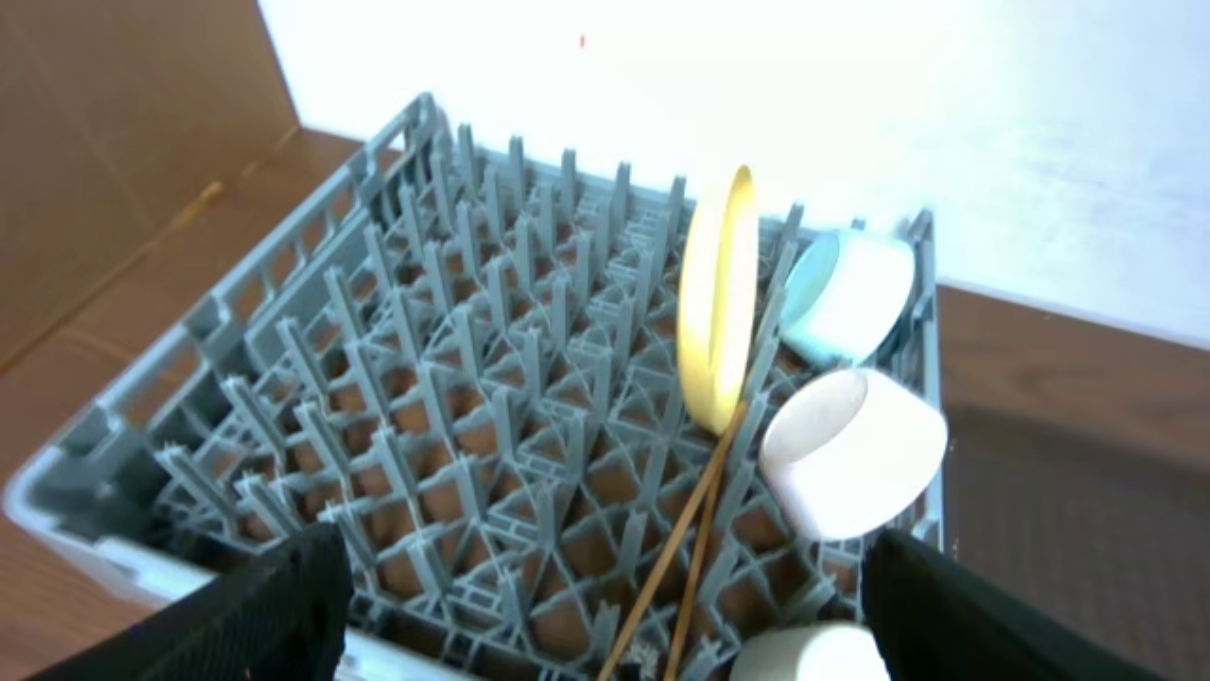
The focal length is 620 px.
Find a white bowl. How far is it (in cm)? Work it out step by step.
Position in the image: (851, 451)
Edge pixels: (786, 515), (911, 390)
Apparent span = √((911 - 786)² + (515 - 390)²) = 177 px
Real span ≈ 10.5 cm
Depth = focal length × real span / apparent span = 620 × 10.5 / 177 = 36.8 cm
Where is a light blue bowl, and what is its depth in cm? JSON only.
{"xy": [806, 284], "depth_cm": 47.1}
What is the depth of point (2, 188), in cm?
45.4
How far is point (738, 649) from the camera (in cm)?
36.7
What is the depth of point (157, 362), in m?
0.383
